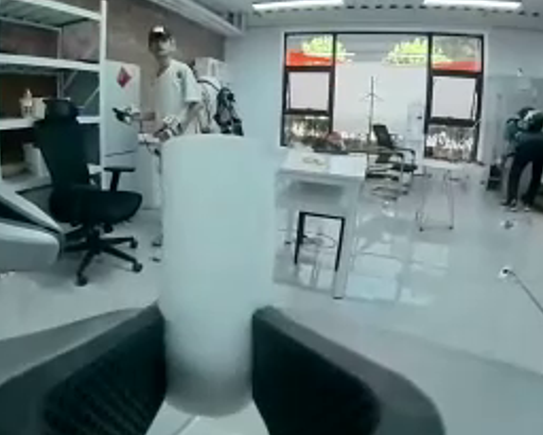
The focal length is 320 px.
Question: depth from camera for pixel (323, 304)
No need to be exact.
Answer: 200 centimeters.

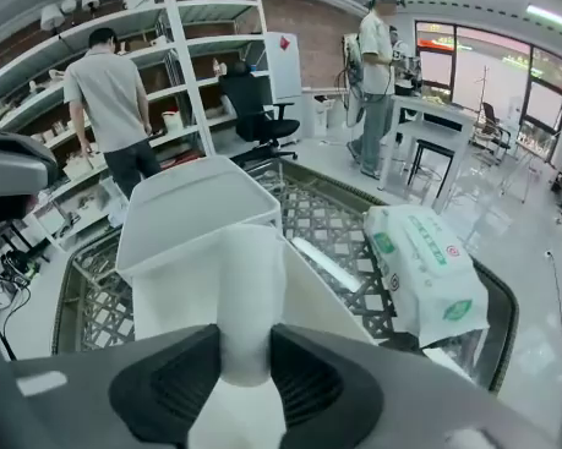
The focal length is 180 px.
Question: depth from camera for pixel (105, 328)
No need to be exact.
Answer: 18 centimeters.

